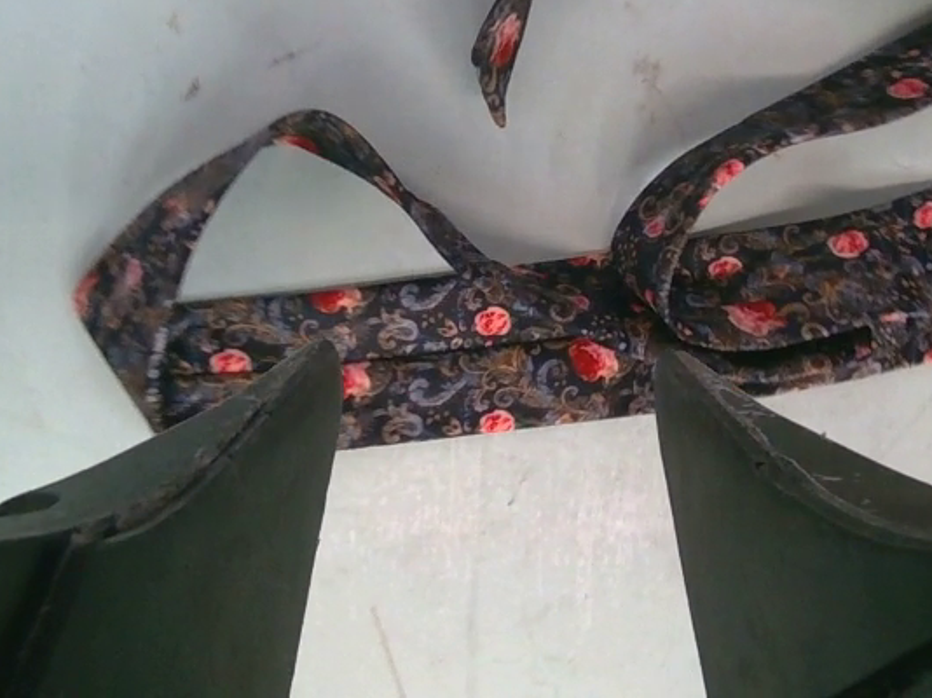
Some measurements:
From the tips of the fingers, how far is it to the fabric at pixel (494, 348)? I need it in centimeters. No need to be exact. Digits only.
11

